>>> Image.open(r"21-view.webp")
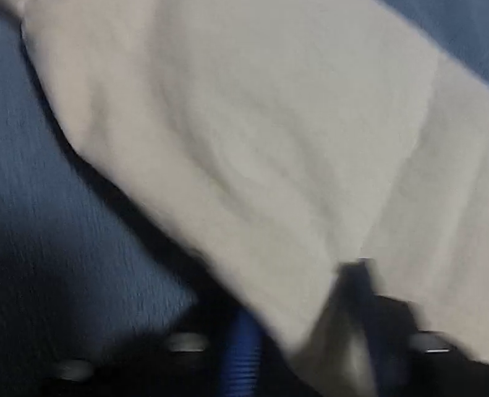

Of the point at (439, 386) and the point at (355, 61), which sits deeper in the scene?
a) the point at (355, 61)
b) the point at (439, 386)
a
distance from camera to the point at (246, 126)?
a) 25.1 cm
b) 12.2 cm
b
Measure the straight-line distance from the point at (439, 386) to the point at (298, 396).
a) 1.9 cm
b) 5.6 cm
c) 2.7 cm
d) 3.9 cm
b
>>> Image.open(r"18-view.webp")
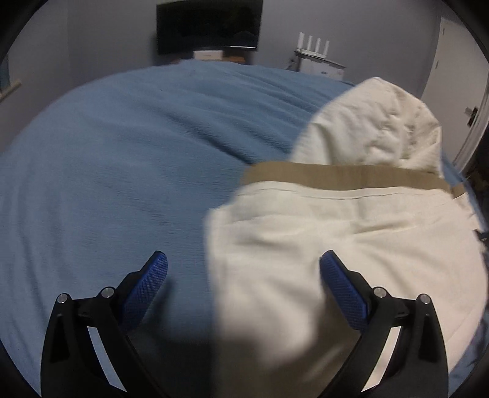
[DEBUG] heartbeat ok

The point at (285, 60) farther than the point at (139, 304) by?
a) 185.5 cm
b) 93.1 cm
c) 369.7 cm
b
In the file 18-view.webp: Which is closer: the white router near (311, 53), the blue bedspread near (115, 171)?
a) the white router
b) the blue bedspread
b
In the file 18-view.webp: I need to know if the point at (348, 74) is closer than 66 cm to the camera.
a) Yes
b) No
b
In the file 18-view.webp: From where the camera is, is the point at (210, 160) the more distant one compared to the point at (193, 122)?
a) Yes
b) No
b
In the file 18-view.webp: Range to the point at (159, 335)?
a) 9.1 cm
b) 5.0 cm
a
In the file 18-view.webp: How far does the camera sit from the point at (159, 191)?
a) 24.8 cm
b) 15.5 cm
b
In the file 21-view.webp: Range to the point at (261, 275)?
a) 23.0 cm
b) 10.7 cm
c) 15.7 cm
b
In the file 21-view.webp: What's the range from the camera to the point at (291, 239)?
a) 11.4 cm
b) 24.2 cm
a
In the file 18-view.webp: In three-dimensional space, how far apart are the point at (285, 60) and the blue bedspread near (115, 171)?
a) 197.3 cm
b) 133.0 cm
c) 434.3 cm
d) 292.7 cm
b
